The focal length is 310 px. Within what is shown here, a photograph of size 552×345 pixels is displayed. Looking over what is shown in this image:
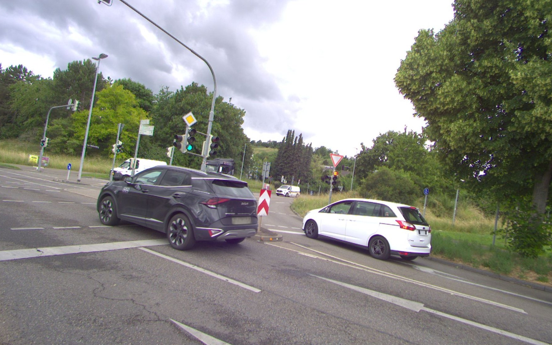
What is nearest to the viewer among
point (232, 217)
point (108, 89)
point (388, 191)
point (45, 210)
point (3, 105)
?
point (232, 217)

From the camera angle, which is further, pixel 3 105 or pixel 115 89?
pixel 3 105

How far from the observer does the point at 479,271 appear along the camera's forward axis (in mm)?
9106

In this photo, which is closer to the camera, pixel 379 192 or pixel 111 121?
pixel 379 192

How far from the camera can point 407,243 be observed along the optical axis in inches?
318

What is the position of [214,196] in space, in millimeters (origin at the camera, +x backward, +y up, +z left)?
(-5872, -442, 1174)

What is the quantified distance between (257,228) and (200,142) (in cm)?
5160

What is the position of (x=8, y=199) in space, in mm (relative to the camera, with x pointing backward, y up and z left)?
(-9560, -807, 8173)

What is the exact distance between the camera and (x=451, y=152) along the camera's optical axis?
38.7ft

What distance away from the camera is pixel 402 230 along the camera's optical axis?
26.8 ft

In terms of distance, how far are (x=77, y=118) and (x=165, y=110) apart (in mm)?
15793

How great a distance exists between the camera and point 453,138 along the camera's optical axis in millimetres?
9422

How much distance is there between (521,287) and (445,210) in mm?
21212

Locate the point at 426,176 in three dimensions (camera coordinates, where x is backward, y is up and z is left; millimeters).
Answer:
(-32599, -370, -16161)

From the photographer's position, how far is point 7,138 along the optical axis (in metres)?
55.2

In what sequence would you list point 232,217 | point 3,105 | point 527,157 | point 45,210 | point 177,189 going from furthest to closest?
point 3,105 → point 527,157 → point 45,210 → point 177,189 → point 232,217

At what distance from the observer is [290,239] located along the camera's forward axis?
30.6 feet

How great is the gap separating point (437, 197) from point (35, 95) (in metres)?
58.8

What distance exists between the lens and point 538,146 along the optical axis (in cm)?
944

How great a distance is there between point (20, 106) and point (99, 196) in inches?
2389

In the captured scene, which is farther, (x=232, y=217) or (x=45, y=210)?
(x=45, y=210)

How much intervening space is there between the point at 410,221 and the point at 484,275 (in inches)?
124

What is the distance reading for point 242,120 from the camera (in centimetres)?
6184
